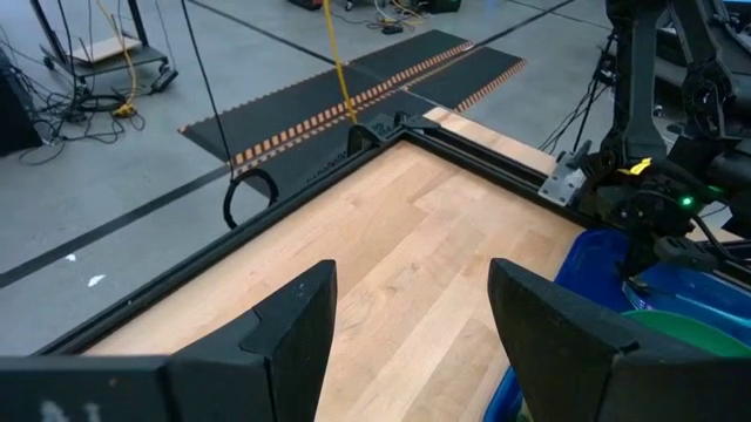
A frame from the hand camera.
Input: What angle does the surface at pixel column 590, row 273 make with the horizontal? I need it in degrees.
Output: 2
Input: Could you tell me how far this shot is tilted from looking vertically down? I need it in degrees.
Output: 47
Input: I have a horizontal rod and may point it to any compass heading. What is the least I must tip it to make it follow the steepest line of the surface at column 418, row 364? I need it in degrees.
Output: 0
